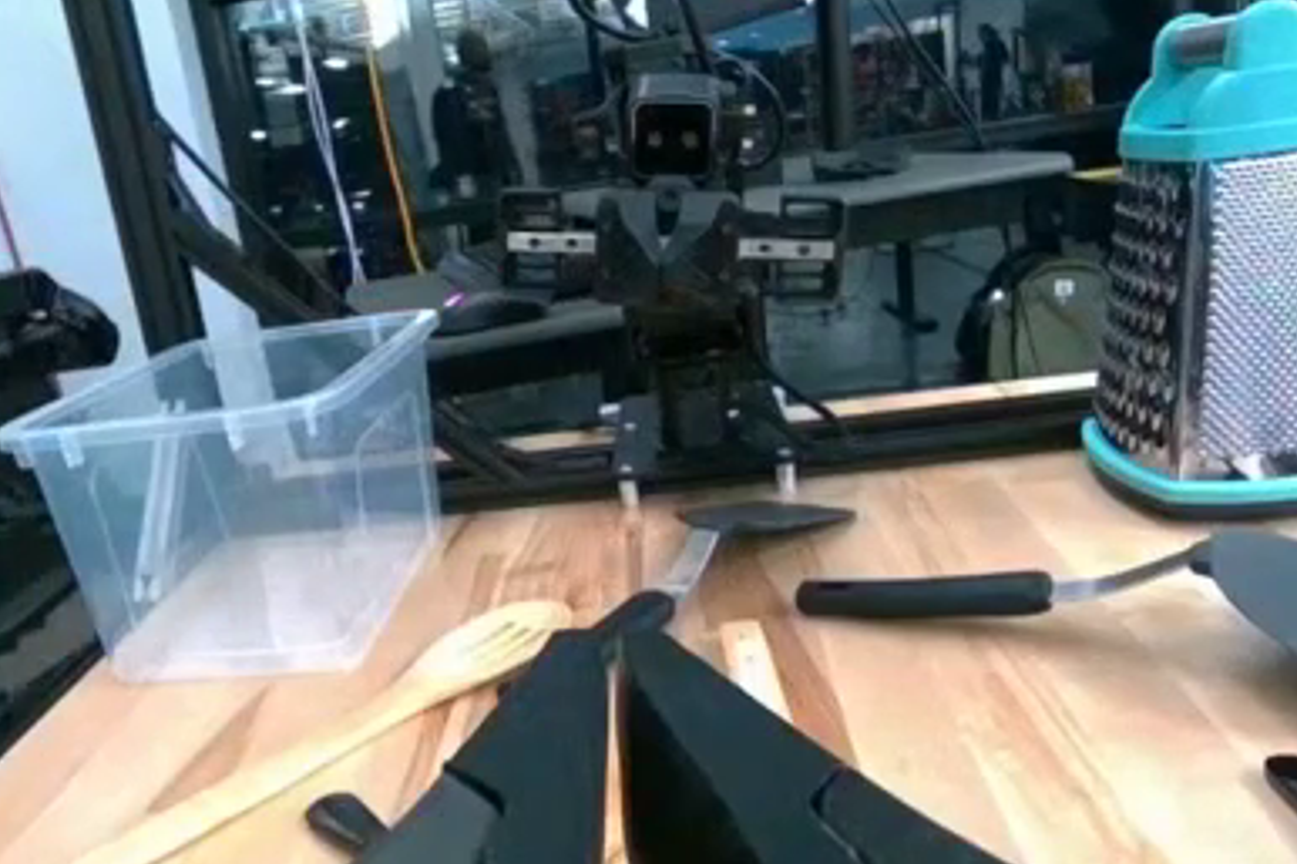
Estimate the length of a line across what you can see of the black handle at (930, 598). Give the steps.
True size ≈ 11.7 cm
Edge pixels: (797, 605), (1049, 592)
Apparent size = sqrt((1049 - 797)^2 + (605 - 592)^2) = 252 px
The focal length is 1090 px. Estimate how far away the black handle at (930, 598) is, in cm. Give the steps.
Depth = focal length * true size / apparent size = 1090 * 11.7 / 252 = 50.6 cm
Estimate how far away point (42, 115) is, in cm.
361.6
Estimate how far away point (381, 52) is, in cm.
389.7
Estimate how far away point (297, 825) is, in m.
0.45
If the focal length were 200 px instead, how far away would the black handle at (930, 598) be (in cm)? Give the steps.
Depth = focal length * true size / apparent size = 200 * 11.7 / 252 = 9.3 cm
